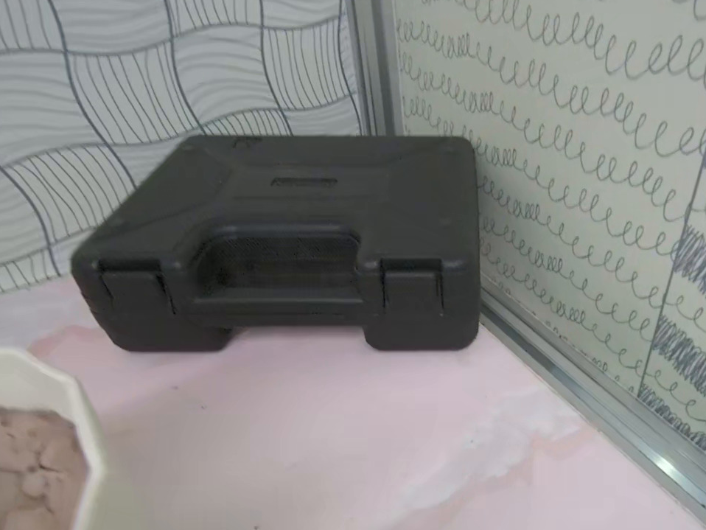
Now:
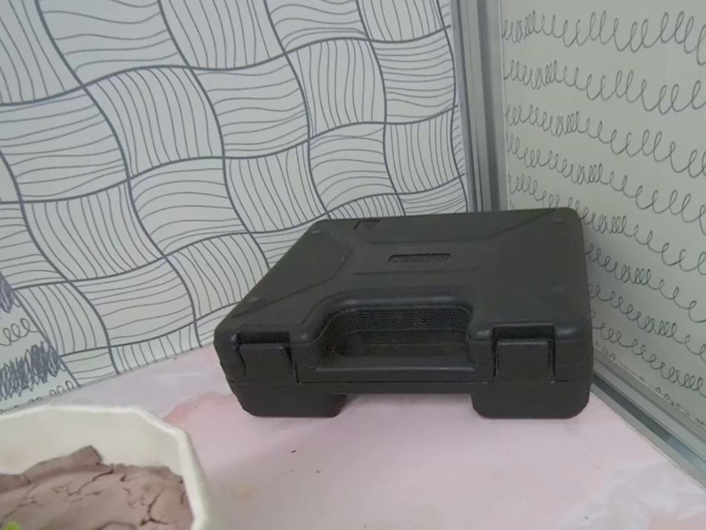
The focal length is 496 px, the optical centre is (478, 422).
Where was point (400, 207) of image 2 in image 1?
[285, 125]
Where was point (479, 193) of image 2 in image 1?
[372, 115]
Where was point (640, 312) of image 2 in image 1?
[530, 248]
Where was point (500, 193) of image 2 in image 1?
[395, 116]
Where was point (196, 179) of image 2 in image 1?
[32, 76]
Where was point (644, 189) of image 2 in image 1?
[531, 122]
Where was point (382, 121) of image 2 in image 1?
[259, 24]
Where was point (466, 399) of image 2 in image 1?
[359, 332]
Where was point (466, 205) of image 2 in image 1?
[359, 127]
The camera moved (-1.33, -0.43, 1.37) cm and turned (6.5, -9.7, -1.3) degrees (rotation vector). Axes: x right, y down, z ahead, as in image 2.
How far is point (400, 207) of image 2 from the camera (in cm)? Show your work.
In image 1: (285, 125)
Lens distortion: small, but non-square pixels can throw off triangulation
Estimated depth ≈ 48.1 cm
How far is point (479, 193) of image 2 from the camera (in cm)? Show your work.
In image 1: (372, 115)
Lens distortion: small, but non-square pixels can throw off triangulation
Estimated depth ≈ 49.1 cm
